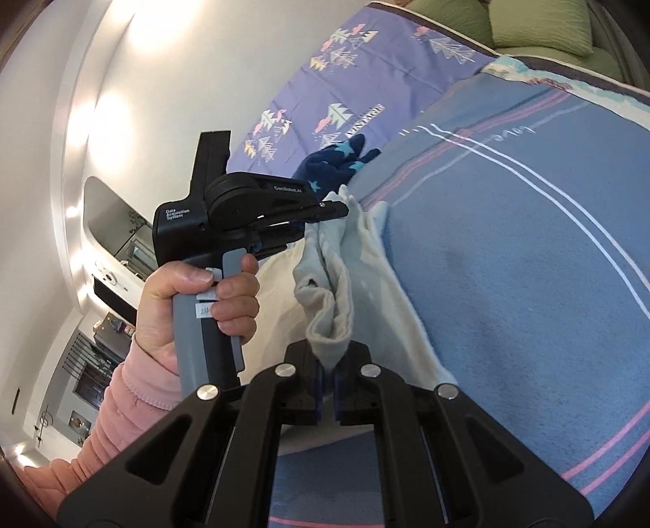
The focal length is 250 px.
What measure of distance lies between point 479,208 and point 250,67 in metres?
1.451

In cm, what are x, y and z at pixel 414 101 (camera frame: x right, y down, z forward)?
(28.3, -49.6, 64.3)

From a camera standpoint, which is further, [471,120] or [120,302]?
[120,302]

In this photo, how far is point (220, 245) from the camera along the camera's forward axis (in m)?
0.159

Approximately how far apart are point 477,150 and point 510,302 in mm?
187

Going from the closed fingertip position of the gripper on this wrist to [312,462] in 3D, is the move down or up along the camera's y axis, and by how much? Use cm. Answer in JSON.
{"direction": "down", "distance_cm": 10.4}

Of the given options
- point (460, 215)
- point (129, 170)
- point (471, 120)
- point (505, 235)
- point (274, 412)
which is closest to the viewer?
point (274, 412)

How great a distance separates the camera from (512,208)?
0.146m

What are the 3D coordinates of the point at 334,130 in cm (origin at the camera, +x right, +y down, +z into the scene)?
(3.4, -47.5, 85.0)

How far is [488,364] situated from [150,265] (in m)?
4.357

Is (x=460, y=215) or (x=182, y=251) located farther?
(x=460, y=215)

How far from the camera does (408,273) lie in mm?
191

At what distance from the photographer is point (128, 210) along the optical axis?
9.843 feet

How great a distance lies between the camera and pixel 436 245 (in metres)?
0.185

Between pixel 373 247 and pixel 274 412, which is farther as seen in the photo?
pixel 373 247

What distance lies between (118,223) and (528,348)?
4296 mm

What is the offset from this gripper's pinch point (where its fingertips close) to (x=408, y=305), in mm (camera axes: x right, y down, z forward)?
(53, -6, 23)

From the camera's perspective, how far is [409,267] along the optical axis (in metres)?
0.193

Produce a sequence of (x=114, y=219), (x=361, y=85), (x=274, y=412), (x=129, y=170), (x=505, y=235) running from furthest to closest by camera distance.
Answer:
(x=114, y=219) > (x=129, y=170) > (x=361, y=85) > (x=505, y=235) > (x=274, y=412)

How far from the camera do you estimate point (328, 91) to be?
0.900 m

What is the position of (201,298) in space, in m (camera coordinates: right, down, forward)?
(-0.080, 0.027, 0.145)

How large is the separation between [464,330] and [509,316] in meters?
0.028

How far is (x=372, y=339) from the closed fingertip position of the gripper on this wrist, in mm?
46

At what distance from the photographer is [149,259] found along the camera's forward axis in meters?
3.327

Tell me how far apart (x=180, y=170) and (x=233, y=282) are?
1.761m

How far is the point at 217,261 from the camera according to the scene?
0.161 m

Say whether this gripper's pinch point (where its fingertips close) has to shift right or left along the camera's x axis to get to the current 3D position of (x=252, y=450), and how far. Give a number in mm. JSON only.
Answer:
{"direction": "left", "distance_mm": 19}
